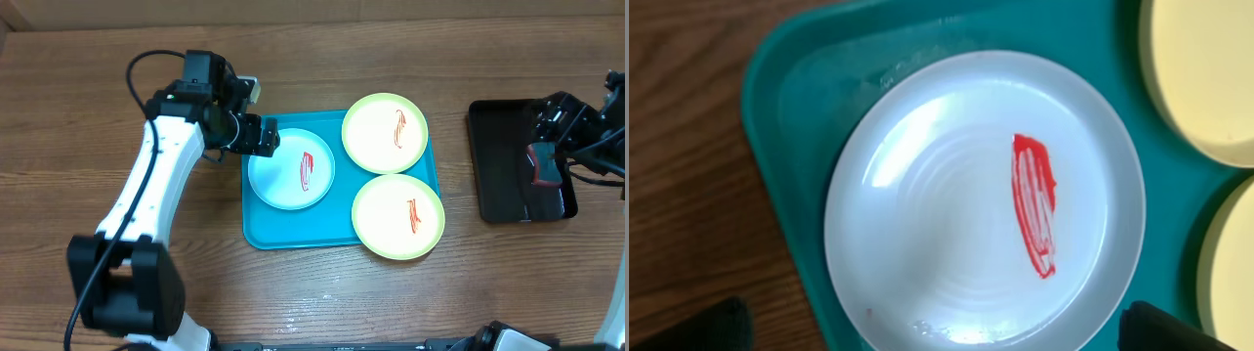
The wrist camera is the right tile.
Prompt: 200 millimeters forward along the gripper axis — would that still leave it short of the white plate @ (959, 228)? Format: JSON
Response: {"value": false}

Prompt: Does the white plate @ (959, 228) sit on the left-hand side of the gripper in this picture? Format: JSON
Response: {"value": false}

